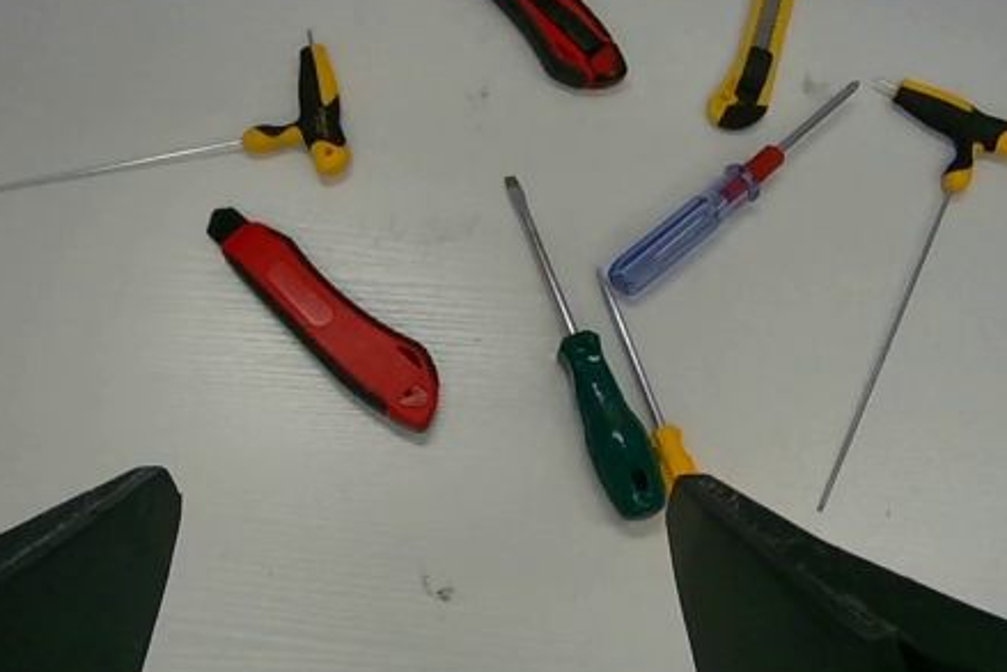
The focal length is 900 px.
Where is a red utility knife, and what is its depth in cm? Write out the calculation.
Pixel: (375, 361)
Edge pixels: (208, 225), (435, 408)
Size in pixels = sqrt((435 - 208)^2 + (408 - 225)^2) = 292 px
True size ≈ 15.5 cm
Distance = focal length * true size / size in pixels = 900 * 15.5 / 292 = 47.8 cm
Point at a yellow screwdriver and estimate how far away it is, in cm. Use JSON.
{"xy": [313, 131], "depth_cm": 47.5}
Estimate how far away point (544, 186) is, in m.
0.490
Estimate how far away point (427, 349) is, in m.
0.465
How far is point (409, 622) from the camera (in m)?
0.433
